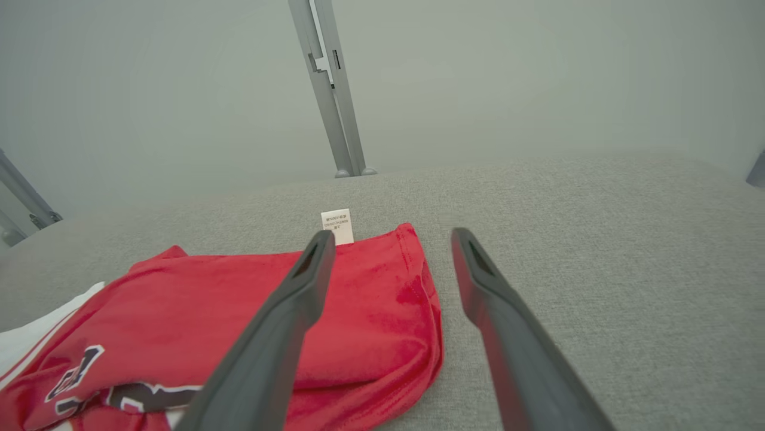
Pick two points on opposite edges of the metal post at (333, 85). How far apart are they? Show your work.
Actual size ≈ 7.9 cm
Opposite edges: (314, 91), (348, 82)
Size in the image = √((348 - 314)² + (91 - 82)²) = 35 px
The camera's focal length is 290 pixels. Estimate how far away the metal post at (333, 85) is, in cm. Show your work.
Depth = focal length · actual size / size in the image = 290 · 7.9 / 35 = 65.5 cm
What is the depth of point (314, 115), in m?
0.671
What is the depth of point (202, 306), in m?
0.213
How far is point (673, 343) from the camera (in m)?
0.171
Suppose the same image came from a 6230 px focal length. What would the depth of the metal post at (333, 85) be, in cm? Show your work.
Depth = focal length · actual size / size in the image = 6230 · 7.9 / 35 = 1406.2 cm
